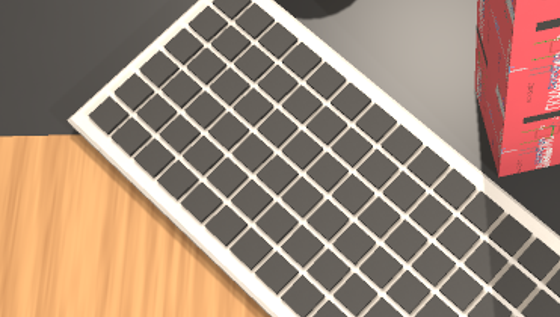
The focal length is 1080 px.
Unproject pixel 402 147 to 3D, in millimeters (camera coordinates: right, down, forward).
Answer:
(65, -6, 576)

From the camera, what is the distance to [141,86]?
2.009ft

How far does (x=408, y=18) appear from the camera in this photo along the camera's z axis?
62.2 cm

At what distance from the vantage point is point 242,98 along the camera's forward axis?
23.63 inches

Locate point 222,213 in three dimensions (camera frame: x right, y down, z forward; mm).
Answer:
(-30, 29, 578)

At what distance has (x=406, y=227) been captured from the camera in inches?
22.02

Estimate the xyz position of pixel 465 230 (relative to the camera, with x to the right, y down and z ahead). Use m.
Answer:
(0.096, 0.037, 0.554)

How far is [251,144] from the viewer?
59.0 centimetres

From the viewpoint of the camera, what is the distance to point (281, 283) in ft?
1.83

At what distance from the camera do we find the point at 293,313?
55.5 cm

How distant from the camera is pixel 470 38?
0.61 metres

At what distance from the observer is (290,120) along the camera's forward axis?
591 millimetres
